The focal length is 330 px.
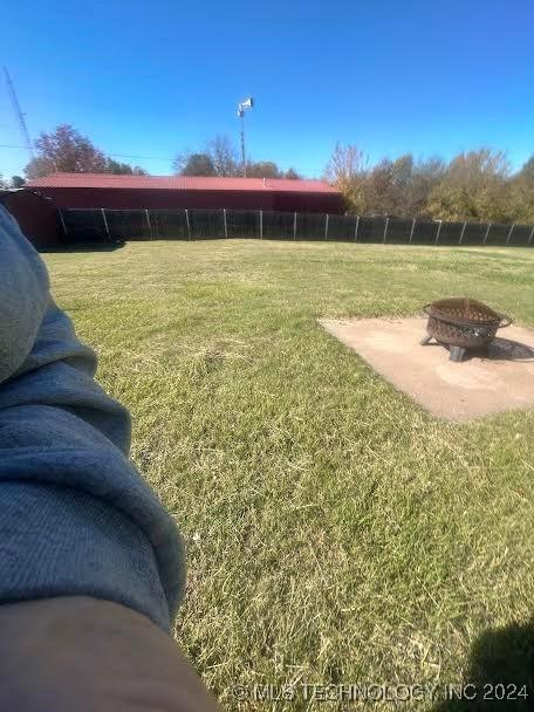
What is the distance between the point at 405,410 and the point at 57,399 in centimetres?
336

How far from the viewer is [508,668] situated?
1.59m

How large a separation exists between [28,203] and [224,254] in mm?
9150

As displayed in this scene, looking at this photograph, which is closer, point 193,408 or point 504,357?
point 193,408

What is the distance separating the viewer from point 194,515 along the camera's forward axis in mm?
2254

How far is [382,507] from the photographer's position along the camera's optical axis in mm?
2348

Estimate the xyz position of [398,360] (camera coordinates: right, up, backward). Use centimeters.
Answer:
(184, -6, -459)

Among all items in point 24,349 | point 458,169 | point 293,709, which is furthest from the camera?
point 458,169

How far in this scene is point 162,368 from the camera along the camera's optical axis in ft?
13.3

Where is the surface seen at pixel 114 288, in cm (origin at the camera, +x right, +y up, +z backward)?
(-366, 161, -786)

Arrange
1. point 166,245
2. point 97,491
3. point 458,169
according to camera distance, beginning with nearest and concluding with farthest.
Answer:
point 97,491 < point 166,245 < point 458,169

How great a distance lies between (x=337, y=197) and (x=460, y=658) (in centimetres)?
2555

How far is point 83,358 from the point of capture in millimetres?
1047

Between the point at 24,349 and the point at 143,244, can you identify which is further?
the point at 143,244

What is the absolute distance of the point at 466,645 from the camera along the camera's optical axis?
5.42ft

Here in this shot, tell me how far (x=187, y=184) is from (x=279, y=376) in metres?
21.7

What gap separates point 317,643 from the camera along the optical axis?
1.63 metres

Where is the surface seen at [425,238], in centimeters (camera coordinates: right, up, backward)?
(1030, 764, -2128)

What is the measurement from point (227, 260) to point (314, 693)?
11.4 m

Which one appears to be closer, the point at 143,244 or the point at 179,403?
the point at 179,403

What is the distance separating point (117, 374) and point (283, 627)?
314 centimetres

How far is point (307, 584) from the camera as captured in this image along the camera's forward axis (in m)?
1.87

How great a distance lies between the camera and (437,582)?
190cm
